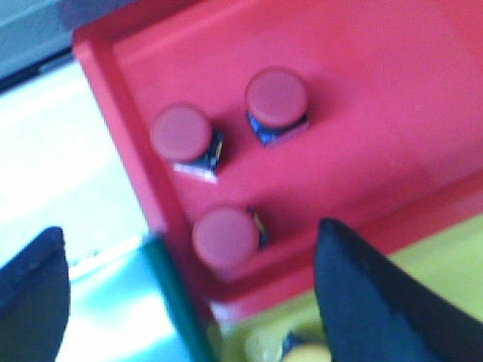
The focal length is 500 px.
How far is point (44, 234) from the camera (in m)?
0.105
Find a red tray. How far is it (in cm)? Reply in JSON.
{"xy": [389, 15], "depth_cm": 37.8}
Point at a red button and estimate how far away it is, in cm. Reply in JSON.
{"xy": [275, 94], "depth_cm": 29.7}
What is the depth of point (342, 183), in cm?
35.2
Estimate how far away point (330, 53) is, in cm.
37.7
